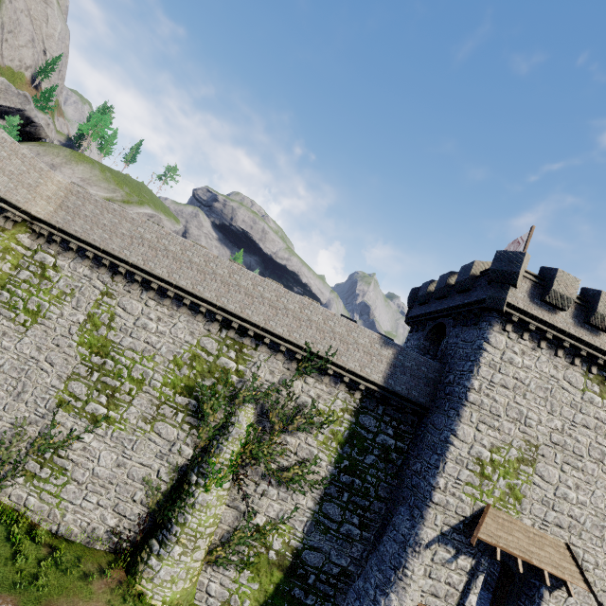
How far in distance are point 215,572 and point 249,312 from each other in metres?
13.3

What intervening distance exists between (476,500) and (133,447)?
1727 cm

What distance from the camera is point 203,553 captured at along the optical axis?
49.4ft

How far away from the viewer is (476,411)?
588 inches

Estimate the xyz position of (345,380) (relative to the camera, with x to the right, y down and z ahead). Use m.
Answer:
(2.38, 4.37, 17.14)

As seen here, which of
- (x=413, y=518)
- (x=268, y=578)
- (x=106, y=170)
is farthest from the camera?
(x=106, y=170)

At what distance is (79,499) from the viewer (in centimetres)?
1530

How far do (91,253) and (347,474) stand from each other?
18.8 m

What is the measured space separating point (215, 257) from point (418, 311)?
16.0 meters

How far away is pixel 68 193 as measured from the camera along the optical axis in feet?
56.1

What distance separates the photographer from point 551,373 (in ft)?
51.2

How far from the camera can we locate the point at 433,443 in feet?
50.8

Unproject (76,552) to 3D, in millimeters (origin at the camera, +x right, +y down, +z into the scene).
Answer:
(-10595, 11657, 14156)

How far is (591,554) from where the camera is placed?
567 inches

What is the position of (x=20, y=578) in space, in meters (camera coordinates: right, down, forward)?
(-11.38, 11.07, 12.20)

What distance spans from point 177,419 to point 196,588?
8.23m

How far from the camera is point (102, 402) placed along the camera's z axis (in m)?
16.1

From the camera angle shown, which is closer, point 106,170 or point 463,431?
point 463,431

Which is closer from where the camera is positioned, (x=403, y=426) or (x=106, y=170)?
(x=403, y=426)

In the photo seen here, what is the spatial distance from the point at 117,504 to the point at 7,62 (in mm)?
86221

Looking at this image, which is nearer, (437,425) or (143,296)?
(437,425)

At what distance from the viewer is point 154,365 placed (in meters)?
16.6

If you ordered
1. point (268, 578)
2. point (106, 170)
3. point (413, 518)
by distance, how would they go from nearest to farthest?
point (413, 518) → point (268, 578) → point (106, 170)
